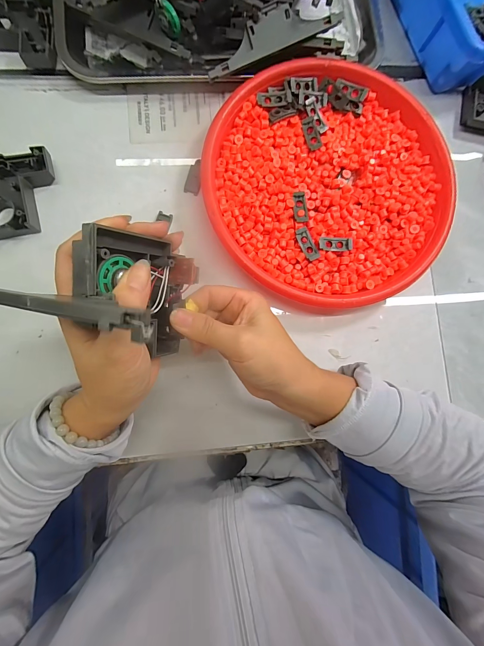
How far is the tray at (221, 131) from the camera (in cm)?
29.3
